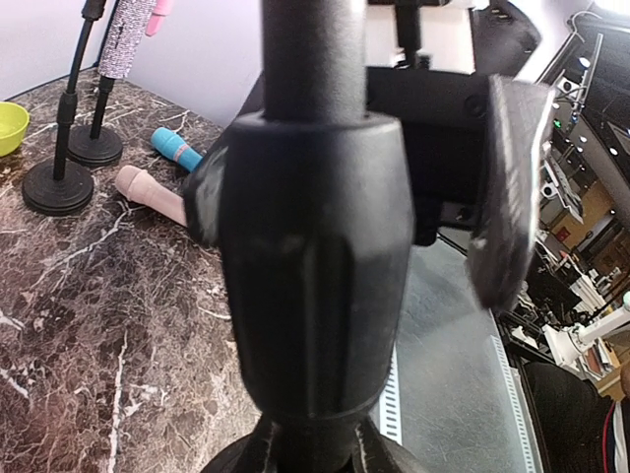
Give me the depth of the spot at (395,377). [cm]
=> Around 46.7 centimeters.
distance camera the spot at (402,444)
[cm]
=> About 38.1 centimeters from the camera.
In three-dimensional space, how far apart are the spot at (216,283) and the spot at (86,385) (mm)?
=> About 216 millimeters apart.
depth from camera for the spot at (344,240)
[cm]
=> The camera is 4.1 centimeters from the spot at (344,240).
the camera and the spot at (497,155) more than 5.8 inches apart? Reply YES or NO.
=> NO
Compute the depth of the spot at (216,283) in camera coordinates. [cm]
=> About 43.1 centimeters.
